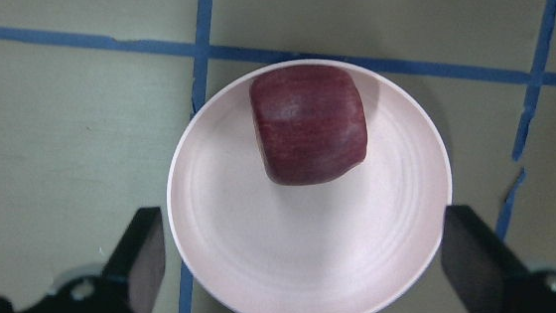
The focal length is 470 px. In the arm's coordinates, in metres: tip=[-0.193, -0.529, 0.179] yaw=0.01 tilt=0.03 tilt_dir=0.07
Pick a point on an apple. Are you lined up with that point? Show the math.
Apple: at (310, 125)
Where the gripper would land: (287, 142)
Gap right in the picture ≈ 0.013 m
Gap up in the picture ≈ 0.009 m
Picture right, in the arm's axes = (cos(yaw), sin(yaw)) = (cos(0.01), sin(0.01)) = (1.000, 0.010)
Picture up, in the arm's axes = (-sin(yaw), cos(yaw)) = (-0.010, 1.000)
Move = gap right × picture right + gap up × picture up = 0.013 × (1.000, 0.010) + 0.009 × (-0.010, 1.000) = (0.013, 0.009) m
Target = tip + move = (-0.193, -0.529) + (0.013, 0.009) = (-0.180, -0.520) m
Distance to move = √(0.013² + 0.009²) = 0.016 m
Lined up (within 0.02 m)? 0.016 < 0.02, so yes
